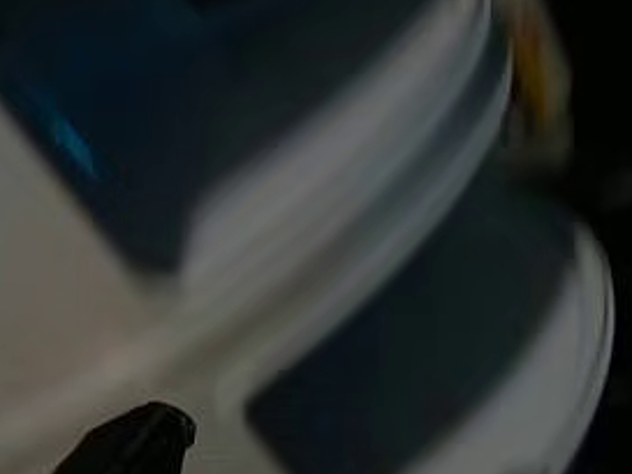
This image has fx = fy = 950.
> please estimate depth for point (417,17)
About 24.4 cm.
> checking depth order, point (112,433) or point (3,264) nearer the camera?
Point (112,433).
> Point (399,56) — depth?
About 22.9 cm.
